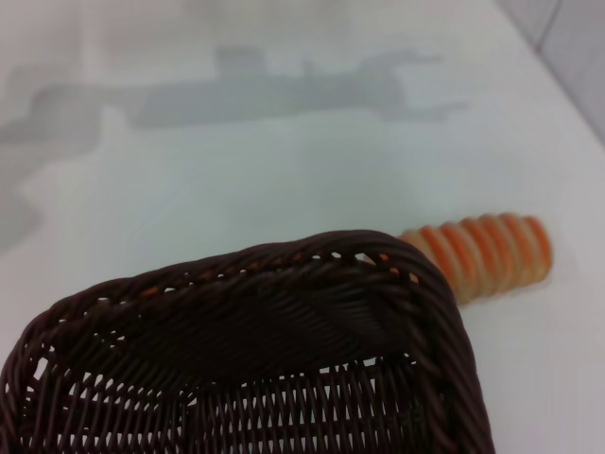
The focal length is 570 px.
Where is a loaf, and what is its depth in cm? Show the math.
Position in the image: (482, 253)
Opposite edges: (470, 217), (488, 295)
Apparent span = sqrt((488 - 470)**2 + (295 - 217)**2) = 80 px
Actual span ~ 5.9 cm
Distance = focal length * actual span / apparent span = 570 * 5.9 / 80 = 42.0 cm
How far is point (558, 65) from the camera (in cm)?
56.5
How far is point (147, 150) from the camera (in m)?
0.492
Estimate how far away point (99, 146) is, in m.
0.491
